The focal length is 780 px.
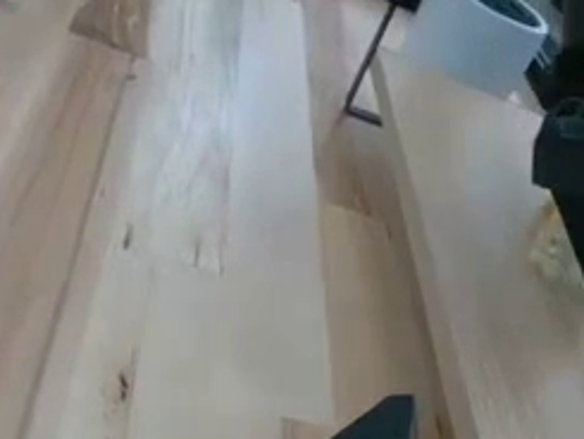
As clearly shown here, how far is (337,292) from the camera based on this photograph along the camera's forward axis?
346 mm

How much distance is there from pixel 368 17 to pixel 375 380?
433 mm

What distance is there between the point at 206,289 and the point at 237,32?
0.263m

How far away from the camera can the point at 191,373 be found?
27.9 cm

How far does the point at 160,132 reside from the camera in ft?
1.312

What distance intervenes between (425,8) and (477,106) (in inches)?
6.27

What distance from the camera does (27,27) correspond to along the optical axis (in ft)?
1.426

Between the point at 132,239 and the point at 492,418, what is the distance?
0.534ft

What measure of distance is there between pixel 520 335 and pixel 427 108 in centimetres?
18.5

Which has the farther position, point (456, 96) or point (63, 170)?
point (456, 96)

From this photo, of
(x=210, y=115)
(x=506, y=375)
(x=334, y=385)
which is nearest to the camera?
(x=506, y=375)

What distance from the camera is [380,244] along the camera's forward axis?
390mm

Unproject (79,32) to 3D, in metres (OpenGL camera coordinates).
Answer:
(-0.106, 0.097, -0.452)

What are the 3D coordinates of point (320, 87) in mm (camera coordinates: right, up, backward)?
(21, 85, -519)

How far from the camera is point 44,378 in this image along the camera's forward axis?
10.17 inches

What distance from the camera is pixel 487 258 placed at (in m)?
0.323

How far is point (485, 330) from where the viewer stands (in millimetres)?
279

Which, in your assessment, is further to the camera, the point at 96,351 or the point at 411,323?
the point at 411,323

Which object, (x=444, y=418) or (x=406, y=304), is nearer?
(x=444, y=418)

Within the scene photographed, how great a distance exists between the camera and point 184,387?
27.3cm

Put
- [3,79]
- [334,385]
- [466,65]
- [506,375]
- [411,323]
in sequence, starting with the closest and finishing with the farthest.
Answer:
1. [506,375]
2. [334,385]
3. [411,323]
4. [3,79]
5. [466,65]

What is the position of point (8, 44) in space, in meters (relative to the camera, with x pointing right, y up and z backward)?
(-0.129, 0.081, -0.415)

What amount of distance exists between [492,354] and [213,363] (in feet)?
0.329
